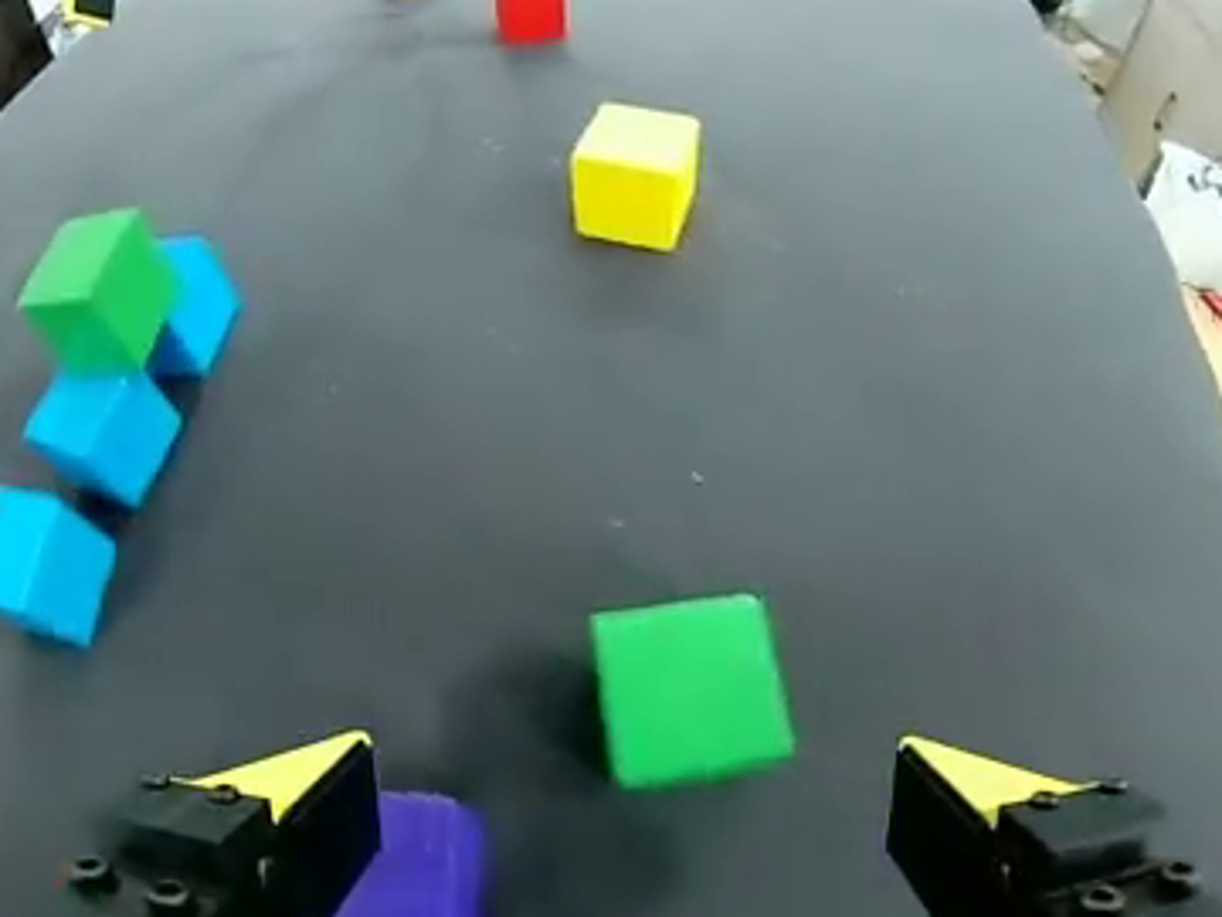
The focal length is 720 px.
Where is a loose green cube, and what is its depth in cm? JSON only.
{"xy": [690, 694], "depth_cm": 11.9}
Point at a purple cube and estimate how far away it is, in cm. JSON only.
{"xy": [412, 874], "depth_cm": 10.3}
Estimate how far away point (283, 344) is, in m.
0.191
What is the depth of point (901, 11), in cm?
30.7
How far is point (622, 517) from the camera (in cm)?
16.8
